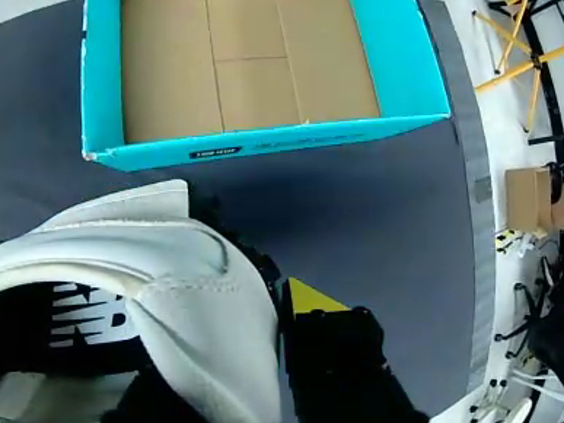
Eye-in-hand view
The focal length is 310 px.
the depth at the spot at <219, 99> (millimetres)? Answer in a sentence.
The spot at <219, 99> sits about 396 millimetres away.
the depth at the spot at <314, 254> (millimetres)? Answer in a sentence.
The spot at <314, 254> sits about 450 millimetres away.
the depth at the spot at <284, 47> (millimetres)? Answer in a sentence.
The spot at <284, 47> sits about 416 millimetres away.
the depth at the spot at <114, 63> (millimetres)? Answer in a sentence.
The spot at <114, 63> sits about 314 millimetres away.
